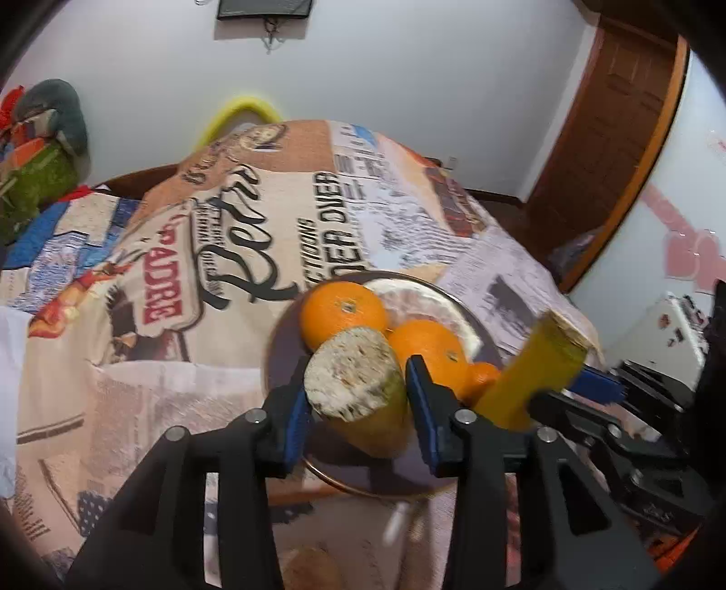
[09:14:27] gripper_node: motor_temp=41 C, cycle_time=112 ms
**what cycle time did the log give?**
the log gave a cycle time of 112 ms.

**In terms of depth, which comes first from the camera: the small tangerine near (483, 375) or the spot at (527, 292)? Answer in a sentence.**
Between the small tangerine near (483, 375) and the spot at (527, 292), the one that comes first in depth is the small tangerine near (483, 375).

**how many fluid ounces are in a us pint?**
16 fluid ounces

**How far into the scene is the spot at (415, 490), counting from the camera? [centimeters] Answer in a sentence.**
The spot at (415, 490) appears at a camera distance of 14.1 cm.

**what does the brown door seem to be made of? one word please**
wood

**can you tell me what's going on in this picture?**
a black gripper is holding a yellowish piece with a pale, rough end over a dark plate of orange fruit, on a bed or table covered with a newspaper-print cloth.

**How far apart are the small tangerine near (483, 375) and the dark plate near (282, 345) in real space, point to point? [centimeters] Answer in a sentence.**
From the small tangerine near (483, 375) to the dark plate near (282, 345) it is 14.9 cm.

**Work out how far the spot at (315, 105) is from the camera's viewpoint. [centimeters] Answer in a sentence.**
The z-distance from the camera to the spot at (315, 105) is 111.8 cm.

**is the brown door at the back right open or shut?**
it looks shut

